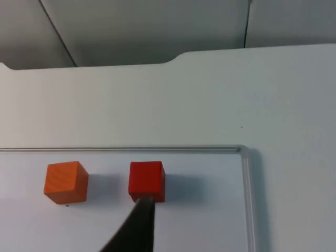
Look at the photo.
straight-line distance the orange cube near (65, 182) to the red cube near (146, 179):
4.9 inches
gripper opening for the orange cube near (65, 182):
2.7 inches
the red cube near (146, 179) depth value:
18.7 inches
